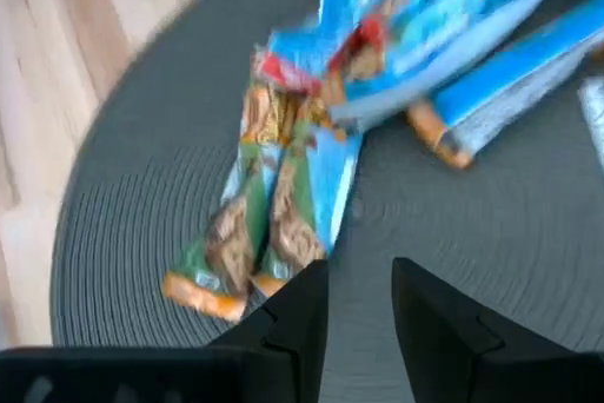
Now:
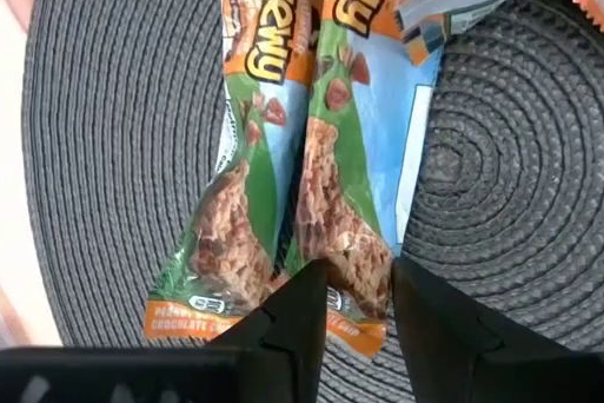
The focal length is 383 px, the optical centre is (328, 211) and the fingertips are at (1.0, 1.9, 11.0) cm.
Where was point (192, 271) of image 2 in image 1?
[203, 255]
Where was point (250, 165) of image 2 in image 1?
[251, 189]
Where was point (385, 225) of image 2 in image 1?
[320, 227]
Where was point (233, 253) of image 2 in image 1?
[233, 244]
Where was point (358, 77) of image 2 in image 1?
[311, 145]
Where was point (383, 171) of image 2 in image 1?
[320, 199]
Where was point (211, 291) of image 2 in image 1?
[213, 270]
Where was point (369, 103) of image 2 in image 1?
[315, 158]
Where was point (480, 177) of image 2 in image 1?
[374, 214]
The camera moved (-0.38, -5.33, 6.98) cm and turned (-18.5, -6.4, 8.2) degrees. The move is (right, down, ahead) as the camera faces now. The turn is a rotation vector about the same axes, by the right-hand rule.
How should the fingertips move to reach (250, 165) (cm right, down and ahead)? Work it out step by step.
Same point in image 1: (251, 189)
Lens distortion: small
Corrected for the turn = (251, 189) rotated by (18.5, 6.4, -8.2) degrees = (279, 69)
Shift in y = 69 - 165 = -96 px
Pixels from centre = 69 - 211 = -142 px
Depth = (focal length * move down - pixels from centre * move ahead) / shift = (383 * (-5.33) - (-142) * 6.98) / (-96) = (-2041.39 - (-991.16)) / (-96) = -1050.23 / (-96) = 10.9 cm
Right of the camera = (x - centre x) * depth / focal length = (250 - 328) * 10.9 / 383 = -2.2 cm
Down from the camera = (y - centre y) * depth / focal length = (165 - 211) * 10.9 / 383 = -1.3 cm
Offset = (right, down, depth) - fingertips = (-2.2, -1.3, 10.9) - (1.0, 1.9, 11.0) = (-3.2, -3.2, -0.1) cm
Between the fingers? no
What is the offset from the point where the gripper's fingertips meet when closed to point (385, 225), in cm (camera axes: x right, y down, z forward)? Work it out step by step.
Same point in image 1: (320, 227)
Lens distortion: small
Corrected for the turn = (320, 227) rotated by (18.5, 6.4, -8.2) degrees = (357, 98)
Shift in y = 98 - 225 = -127 px
Pixels from centre = 98 - 211 = -113 px
Depth = (focal length * move down - pixels from centre * move ahead) / shift = (383 * (-5.33) - (-113) * 6.98) / (-127) = (-2041.39 - (-788.74)) / (-127) = -1252.65 / (-127) = 9.9 cm
Right of the camera = (x - centre x) * depth / focal length = (385 - 328) * 9.9 / 383 = 1.5 cm
Down from the camera = (y - centre y) * depth / focal length = (225 - 211) * 9.9 / 383 = 0.4 cm
Offset = (right, down, depth) - fingertips = (1.5, 0.4, 9.9) - (1.0, 1.9, 11.0) = (0.5, -1.5, -1.1) cm
Between the fingers? no
